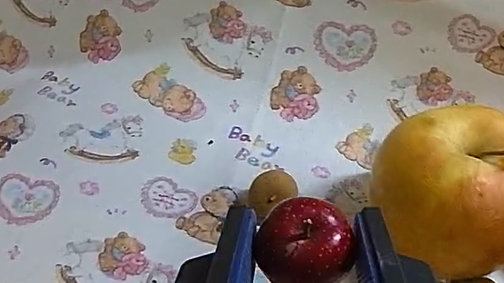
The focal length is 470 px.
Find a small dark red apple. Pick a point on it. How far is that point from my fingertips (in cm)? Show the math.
Where the fingertips would meet: at (298, 220), depth ≈ 13.1 cm
Small dark red apple: at (305, 255), depth ≈ 10.7 cm
Forward = object depth - fingertip depth = 10.7 - 13.1 = -2.4 cm
Right of the fingertips ≈ 0.2 cm
Down from the fingertips ≈ 0.3 cm
Total distance = √(forward² + right² + down²) = √((-2.4)² + 0.2² + 0.3²) = 2.4 cm
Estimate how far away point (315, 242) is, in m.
0.108
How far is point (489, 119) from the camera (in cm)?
20.5
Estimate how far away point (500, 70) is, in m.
0.266
